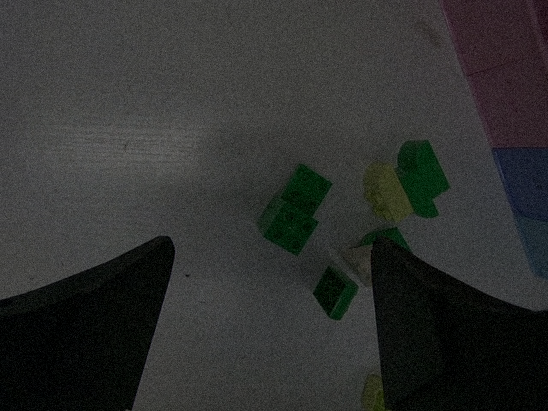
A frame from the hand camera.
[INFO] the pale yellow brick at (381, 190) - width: 3.2 centimetres
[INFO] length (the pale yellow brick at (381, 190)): 5.4 centimetres
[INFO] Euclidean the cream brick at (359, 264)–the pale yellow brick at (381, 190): 6.5 centimetres
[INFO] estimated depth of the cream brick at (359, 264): 28.9 centimetres
